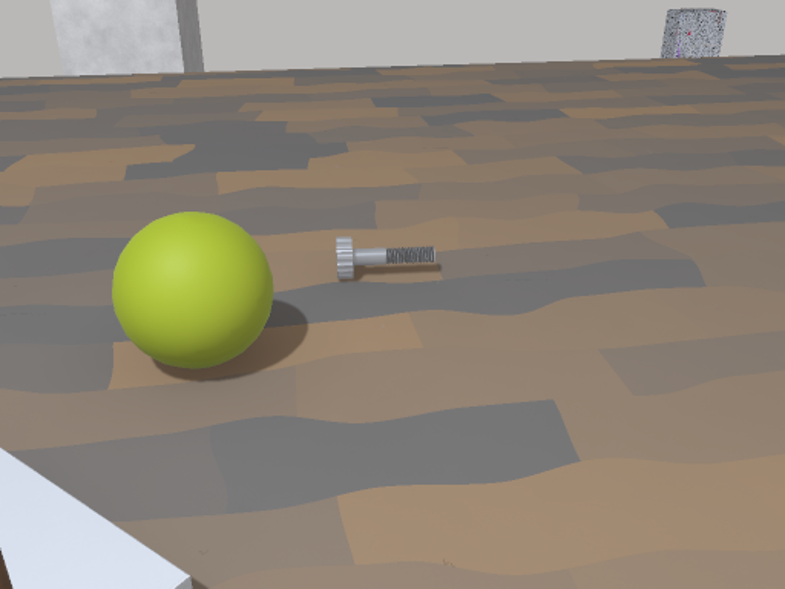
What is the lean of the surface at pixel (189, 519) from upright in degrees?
90 degrees.
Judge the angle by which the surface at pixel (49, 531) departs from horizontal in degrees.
0 degrees.
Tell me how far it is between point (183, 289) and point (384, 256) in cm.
11.8 cm.
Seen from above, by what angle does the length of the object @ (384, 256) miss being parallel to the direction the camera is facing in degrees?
85 degrees.
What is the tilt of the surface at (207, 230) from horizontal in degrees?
23 degrees.
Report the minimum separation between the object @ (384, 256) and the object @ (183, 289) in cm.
5.1 cm.
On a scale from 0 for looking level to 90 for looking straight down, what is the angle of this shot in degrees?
27 degrees.
